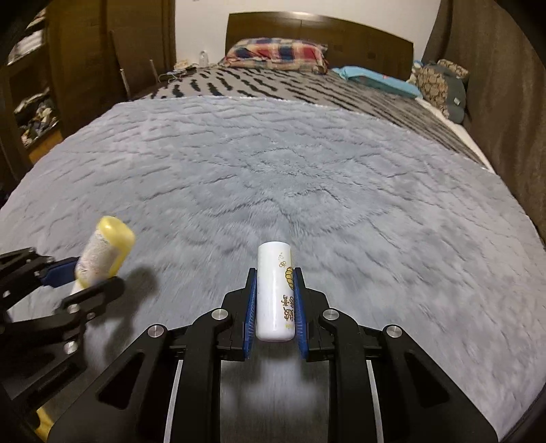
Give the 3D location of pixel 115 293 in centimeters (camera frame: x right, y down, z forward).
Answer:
(-10.9, 4.9, 11.2)

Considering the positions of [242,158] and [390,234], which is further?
[242,158]

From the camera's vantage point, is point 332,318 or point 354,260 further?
point 354,260

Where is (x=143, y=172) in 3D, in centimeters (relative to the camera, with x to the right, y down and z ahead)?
(-17.9, -7.2, 24.7)

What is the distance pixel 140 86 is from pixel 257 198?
1.544 metres

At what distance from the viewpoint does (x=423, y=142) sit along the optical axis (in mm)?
392

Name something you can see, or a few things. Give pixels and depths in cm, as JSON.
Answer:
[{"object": "grey blanket", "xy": [307, 170], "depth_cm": 25.7}, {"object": "white tube", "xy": [275, 293], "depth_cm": 9.9}]

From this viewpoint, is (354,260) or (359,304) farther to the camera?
(354,260)

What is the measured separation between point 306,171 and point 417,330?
214 millimetres

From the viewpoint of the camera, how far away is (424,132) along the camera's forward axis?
52.1 cm

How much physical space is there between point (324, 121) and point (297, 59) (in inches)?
38.90

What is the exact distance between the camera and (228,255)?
0.170 metres

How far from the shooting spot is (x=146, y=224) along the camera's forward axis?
0.622ft

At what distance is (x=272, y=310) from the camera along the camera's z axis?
0.094 metres

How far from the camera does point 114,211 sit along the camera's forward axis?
19.6 cm

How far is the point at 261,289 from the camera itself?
101 millimetres

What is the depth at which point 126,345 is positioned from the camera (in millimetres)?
110

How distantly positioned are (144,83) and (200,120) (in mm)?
1321
